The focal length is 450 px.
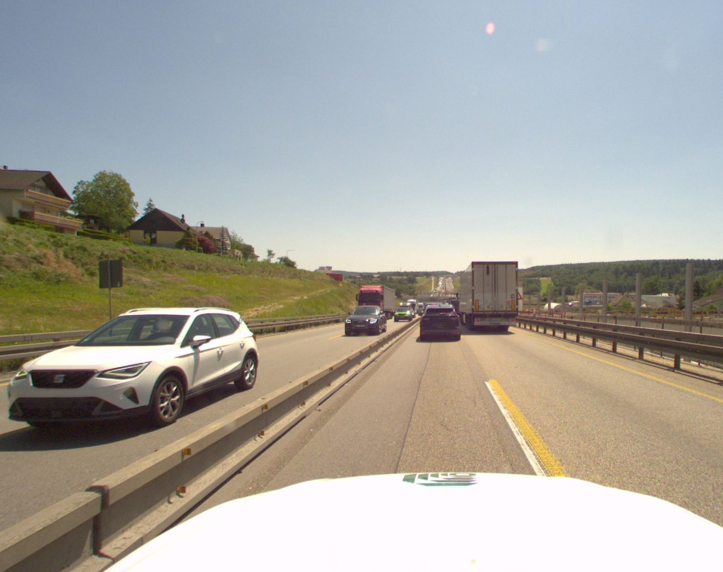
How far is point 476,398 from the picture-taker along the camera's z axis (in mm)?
6994

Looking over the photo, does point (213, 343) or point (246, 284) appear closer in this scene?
point (213, 343)

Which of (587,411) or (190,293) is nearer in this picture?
(587,411)

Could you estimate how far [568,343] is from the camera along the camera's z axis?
1675cm

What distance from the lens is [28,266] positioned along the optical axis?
3882 cm

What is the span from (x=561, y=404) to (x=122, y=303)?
37.3 m

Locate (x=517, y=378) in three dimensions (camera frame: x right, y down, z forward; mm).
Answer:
(3273, 1895, 8826)

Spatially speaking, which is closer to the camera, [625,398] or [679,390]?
[625,398]

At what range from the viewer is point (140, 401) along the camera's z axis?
6.40m

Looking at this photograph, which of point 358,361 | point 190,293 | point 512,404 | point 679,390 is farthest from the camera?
point 190,293

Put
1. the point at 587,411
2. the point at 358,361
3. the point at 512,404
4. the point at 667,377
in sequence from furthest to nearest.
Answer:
the point at 358,361, the point at 667,377, the point at 512,404, the point at 587,411

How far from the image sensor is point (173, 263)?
6805 centimetres

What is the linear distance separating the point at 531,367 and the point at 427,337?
8.47 metres

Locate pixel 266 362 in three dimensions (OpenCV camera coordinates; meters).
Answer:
(-1.87, 1.57, 9.69)

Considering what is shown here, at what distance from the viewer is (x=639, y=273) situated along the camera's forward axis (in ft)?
72.5

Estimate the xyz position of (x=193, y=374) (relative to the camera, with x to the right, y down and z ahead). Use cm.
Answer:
(-235, 127, 694)

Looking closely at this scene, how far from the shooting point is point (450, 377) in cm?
917

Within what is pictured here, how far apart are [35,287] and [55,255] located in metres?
10.3

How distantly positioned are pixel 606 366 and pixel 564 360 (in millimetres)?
1302

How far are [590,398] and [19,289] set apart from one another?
37.3 metres

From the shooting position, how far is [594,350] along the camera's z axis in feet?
45.5

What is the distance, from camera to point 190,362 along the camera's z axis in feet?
22.5

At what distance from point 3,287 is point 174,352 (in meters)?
33.7
